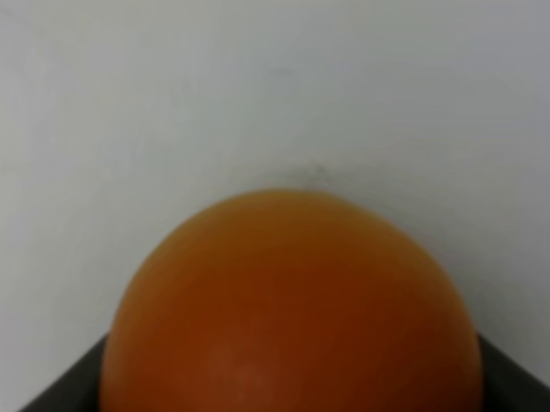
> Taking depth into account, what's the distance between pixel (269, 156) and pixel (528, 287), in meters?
0.061 m.
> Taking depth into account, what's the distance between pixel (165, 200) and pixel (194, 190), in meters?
0.006 m.
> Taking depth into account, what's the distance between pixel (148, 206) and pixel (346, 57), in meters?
0.049 m.
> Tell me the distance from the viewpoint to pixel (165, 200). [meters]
0.116 m.
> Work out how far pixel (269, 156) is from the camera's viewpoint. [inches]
4.5 in.
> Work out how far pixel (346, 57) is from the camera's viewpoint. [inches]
4.4 in.
